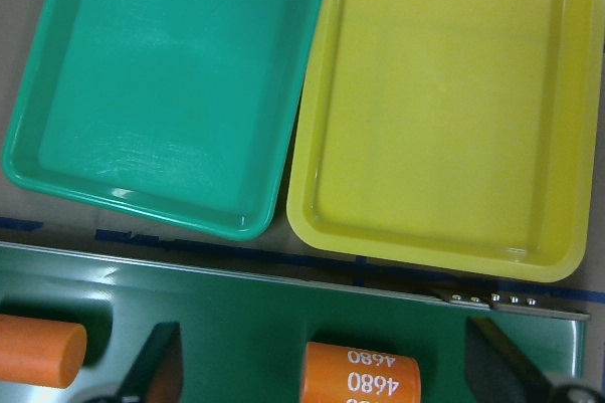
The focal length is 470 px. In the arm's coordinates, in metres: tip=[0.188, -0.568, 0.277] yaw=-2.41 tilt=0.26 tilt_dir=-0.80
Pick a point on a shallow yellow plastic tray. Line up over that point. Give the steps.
Shallow yellow plastic tray: at (447, 131)
Spot straight below the gripper: (304, 269)
Error right in the image ≈ 0.138 m
Error up in the image ≈ 0.124 m
Image right, in the arm's axes = (cos(yaw), sin(yaw)) = (cos(-2.41), sin(-2.41)) = (-0.744, -0.668)
Image up, in the arm's axes = (-sin(yaw), cos(yaw)) = (0.668, -0.744)
Move = error right · image right + error up · image up = 0.138 · (-0.744, -0.668) + 0.124 · (0.668, -0.744) = (-0.020, -0.184) m
New position = tip + move = (0.188, -0.568) + (-0.020, -0.184) = (0.168, -0.752) m
Length of the move = √((-0.020)² + (-0.184)²) = 0.185 m
Already lined up (within 0.02 m)? 0.185 ≥ 0.02, so no
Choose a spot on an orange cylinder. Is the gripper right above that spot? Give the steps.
Orange cylinder: at (5, 348)
Spot straight below the gripper: (304, 269)
Error right in the image ≈ -0.219 m
Error up in the image ≈ -0.045 m
Image right, in the arm's axes = (cos(yaw), sin(yaw)) = (cos(-2.41), sin(-2.41)) = (-0.744, -0.668)
Image up, in the arm's axes = (-sin(yaw), cos(yaw)) = (0.668, -0.744)
Move = error right · image right + error up · image up = -0.219 · (-0.744, -0.668) + (-0.045) · (0.668, -0.744) = (0.133, 0.180) m
New position = tip + move = (0.188, -0.568) + (0.133, 0.180) = (0.321, -0.388) m
Length of the move = √(0.133² + 0.180²) = 0.224 m
Lined up (within 0.02 m)? 0.224 ≥ 0.02, so no
